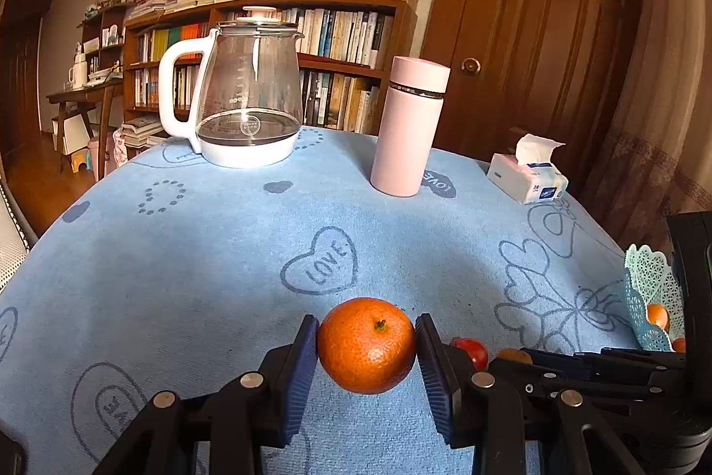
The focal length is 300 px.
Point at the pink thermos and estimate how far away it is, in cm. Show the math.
Pixel: (410, 127)
Edge pixels: (381, 122), (435, 133)
Span in pixels = √((435 - 381)² + (133 - 122)²) = 55 px
Real span ≈ 6.1 cm
Distance = focal length × real span / span in pixels = 300 × 6.1 / 55 = 33.3 cm
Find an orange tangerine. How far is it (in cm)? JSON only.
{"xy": [367, 345], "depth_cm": 10.1}
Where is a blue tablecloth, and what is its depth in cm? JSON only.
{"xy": [223, 265], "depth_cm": 21.3}
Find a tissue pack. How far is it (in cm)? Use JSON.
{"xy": [528, 176], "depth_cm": 40.0}
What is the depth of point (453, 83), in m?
1.024
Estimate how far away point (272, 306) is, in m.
0.196
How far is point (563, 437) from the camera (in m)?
0.049
